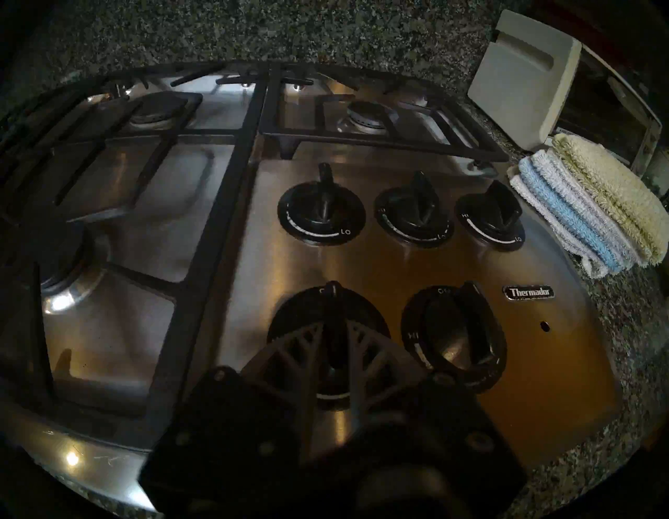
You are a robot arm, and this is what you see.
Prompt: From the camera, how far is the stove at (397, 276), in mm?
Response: 170mm.

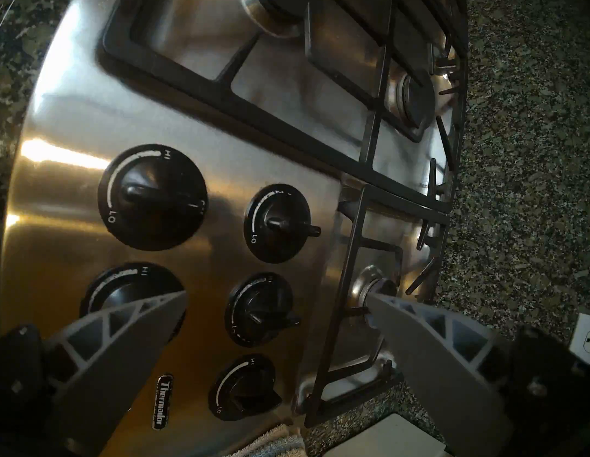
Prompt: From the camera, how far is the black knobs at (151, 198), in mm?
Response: 137mm.

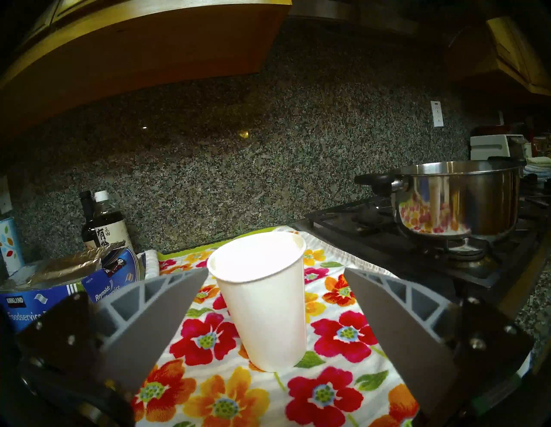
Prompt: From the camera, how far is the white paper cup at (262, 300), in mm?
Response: 144mm.

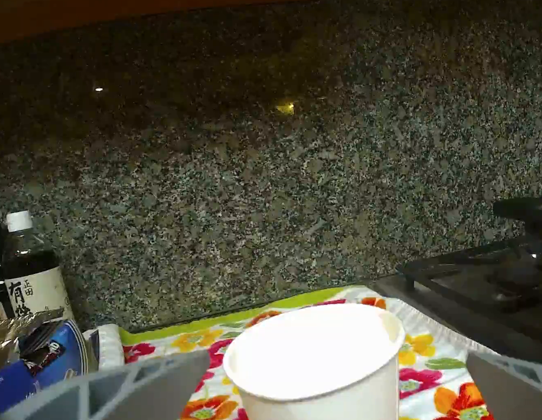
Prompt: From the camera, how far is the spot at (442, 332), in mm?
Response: 377mm.

